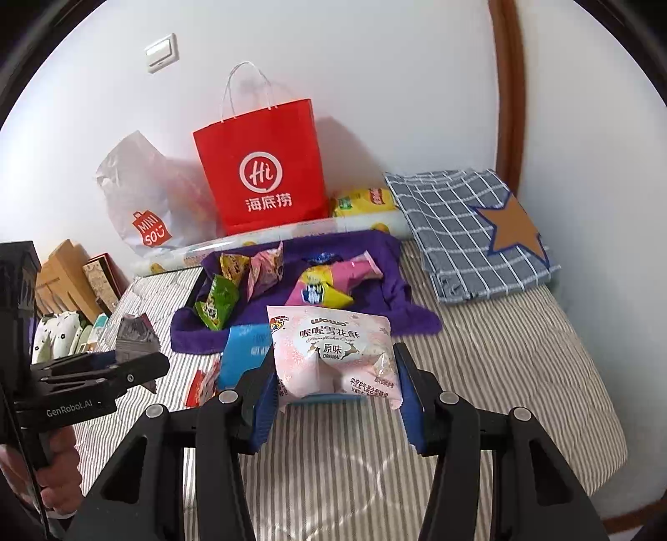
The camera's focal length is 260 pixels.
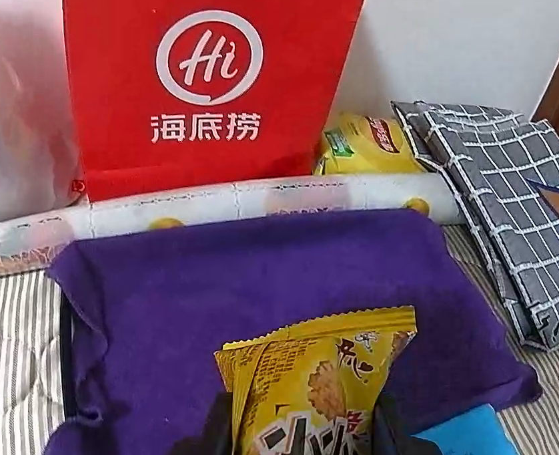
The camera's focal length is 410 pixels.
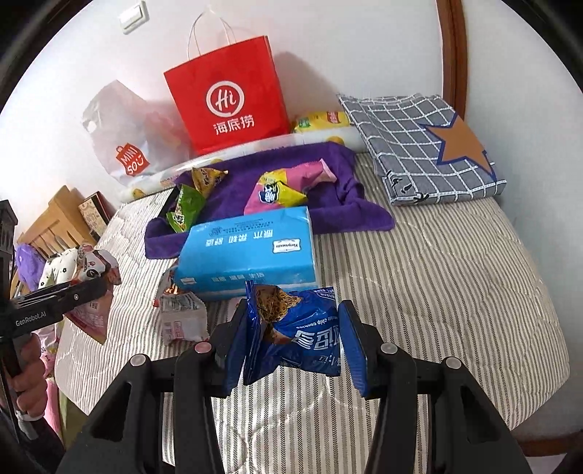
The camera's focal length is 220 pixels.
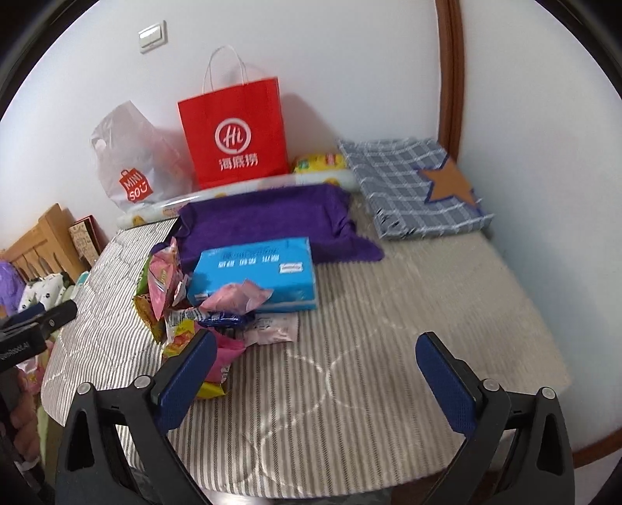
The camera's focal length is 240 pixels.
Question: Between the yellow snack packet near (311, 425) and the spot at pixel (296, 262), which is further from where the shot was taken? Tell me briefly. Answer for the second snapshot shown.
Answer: The spot at pixel (296, 262).

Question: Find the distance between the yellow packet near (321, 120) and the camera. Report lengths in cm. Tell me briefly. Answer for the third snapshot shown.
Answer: Maybe 45.9 centimetres.

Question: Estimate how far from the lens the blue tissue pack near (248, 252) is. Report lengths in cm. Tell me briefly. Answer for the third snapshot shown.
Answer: Close to 22.1 centimetres.

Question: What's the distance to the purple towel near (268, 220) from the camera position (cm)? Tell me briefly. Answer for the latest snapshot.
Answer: About 45.5 centimetres.

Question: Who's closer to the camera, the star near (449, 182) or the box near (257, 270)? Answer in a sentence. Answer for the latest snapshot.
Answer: It's the box.

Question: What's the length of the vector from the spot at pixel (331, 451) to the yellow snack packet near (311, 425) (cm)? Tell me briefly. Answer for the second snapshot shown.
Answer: Somewhere around 0.9 centimetres.

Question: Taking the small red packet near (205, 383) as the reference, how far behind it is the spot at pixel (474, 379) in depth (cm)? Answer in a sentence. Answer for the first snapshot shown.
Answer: My estimate is 3.5 centimetres.

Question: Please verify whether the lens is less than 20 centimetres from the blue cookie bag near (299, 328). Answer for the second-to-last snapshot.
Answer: yes

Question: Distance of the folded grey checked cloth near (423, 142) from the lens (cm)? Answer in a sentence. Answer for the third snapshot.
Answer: The depth is 34.7 centimetres.

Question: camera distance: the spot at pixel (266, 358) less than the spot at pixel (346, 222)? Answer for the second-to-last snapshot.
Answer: yes

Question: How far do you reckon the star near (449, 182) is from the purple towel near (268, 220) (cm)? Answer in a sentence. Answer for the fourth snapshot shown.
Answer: The distance is about 39.7 centimetres.

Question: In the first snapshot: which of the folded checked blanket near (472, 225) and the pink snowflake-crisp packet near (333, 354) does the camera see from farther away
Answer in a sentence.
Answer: The folded checked blanket lies farther out.

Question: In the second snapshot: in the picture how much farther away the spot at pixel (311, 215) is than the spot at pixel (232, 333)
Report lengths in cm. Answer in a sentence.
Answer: The spot at pixel (311, 215) is farther by 6.6 centimetres.

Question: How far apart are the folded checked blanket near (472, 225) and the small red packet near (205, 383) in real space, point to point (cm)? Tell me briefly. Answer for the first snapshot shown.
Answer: 48.0 centimetres

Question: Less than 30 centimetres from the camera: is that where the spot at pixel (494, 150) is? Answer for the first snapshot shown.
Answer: no

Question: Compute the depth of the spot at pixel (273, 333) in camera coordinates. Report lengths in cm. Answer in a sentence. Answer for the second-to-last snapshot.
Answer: The depth is 10.0 centimetres.

